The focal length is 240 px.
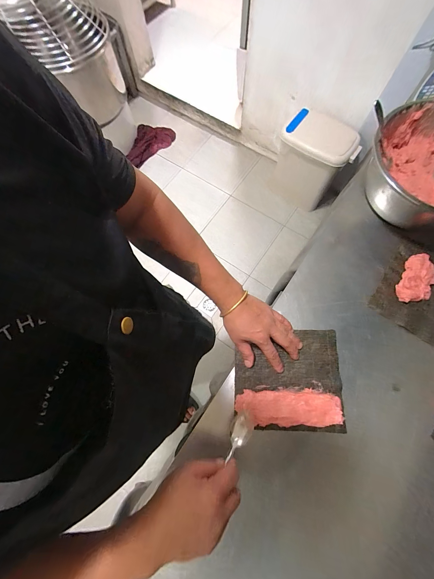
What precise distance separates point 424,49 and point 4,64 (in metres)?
1.176

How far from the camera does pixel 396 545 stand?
37.8 cm

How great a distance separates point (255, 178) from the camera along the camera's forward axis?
1598mm

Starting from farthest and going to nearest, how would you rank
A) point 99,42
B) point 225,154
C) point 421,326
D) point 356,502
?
point 225,154, point 99,42, point 421,326, point 356,502

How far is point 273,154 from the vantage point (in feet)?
5.058

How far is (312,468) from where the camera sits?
423 millimetres

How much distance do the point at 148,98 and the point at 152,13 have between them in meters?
0.755

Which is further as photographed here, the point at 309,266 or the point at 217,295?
the point at 309,266

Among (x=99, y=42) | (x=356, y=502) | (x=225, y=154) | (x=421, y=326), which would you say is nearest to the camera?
(x=356, y=502)

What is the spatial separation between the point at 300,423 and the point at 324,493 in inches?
4.30

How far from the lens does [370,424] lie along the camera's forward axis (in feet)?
1.450

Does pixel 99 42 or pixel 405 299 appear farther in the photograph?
pixel 99 42

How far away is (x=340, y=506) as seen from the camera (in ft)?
1.303

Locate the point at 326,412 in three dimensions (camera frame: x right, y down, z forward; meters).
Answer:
(0.197, 0.220, 0.439)

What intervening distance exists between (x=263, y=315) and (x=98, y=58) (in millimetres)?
1579

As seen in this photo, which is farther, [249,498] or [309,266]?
[309,266]

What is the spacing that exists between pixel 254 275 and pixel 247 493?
1.115m

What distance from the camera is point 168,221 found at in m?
0.370

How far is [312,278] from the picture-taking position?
0.534m

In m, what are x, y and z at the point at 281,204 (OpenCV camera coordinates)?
(0.411, -0.542, 1.558)

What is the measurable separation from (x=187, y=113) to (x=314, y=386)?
1.917 m

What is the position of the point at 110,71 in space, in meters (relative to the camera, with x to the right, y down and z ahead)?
(-0.561, -1.151, 1.294)

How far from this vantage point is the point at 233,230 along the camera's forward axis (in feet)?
4.855
